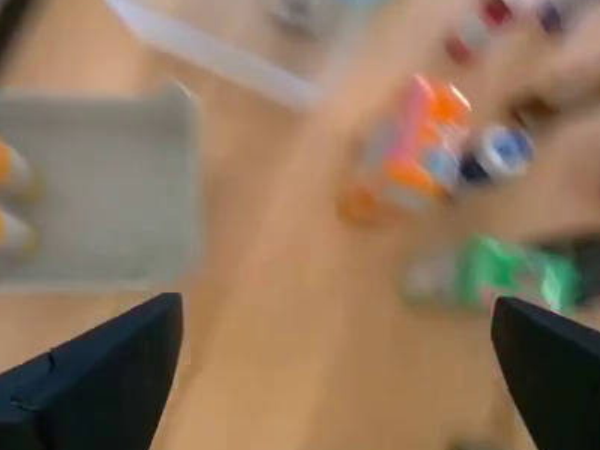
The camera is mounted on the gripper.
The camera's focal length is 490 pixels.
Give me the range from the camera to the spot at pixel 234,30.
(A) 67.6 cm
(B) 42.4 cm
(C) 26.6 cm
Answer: (B)
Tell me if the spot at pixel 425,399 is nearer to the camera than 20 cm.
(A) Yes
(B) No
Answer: (B)
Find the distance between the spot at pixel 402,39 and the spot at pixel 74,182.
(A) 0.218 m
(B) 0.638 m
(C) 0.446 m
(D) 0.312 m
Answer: (D)
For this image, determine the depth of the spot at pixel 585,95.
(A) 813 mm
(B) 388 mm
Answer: (B)
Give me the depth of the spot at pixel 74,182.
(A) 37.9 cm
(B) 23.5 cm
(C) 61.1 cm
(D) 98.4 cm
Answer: (A)
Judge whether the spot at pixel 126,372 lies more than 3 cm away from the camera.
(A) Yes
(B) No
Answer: (A)
